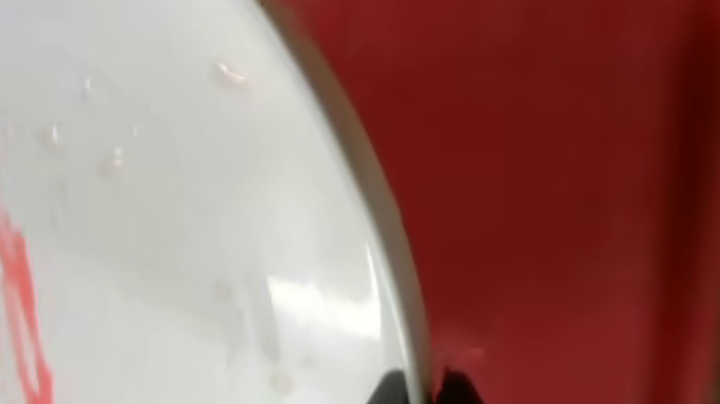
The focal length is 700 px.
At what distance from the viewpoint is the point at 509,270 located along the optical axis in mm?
198

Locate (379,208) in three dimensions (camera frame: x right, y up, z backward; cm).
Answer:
(0.3, -0.1, -9.5)

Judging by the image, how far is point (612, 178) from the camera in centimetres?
18.2

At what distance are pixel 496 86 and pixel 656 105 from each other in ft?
0.141

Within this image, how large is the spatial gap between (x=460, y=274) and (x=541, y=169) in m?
0.040

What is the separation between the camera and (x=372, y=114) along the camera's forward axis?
204mm

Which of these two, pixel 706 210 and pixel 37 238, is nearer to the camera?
pixel 37 238

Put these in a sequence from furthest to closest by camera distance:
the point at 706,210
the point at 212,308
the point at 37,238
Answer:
1. the point at 706,210
2. the point at 37,238
3. the point at 212,308

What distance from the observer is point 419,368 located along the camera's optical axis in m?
0.088

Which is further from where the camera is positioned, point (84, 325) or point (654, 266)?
point (654, 266)

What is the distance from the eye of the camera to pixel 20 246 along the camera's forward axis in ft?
0.482

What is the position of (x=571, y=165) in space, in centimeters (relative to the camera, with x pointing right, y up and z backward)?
(5.8, 1.0, -18.5)

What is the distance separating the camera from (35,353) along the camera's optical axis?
0.151 m

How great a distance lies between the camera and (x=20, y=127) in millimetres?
139

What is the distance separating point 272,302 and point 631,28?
11.8 cm

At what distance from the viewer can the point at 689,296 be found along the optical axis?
7.08 inches

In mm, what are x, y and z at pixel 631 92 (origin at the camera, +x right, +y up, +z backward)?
(72, 29, -175)

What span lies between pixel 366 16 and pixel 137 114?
0.308 ft

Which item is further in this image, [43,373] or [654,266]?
[654,266]

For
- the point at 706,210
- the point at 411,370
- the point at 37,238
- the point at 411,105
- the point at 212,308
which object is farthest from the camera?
the point at 411,105

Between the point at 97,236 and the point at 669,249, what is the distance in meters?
0.139

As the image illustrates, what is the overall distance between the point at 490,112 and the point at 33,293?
0.119 m

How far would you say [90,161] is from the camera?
0.132 meters
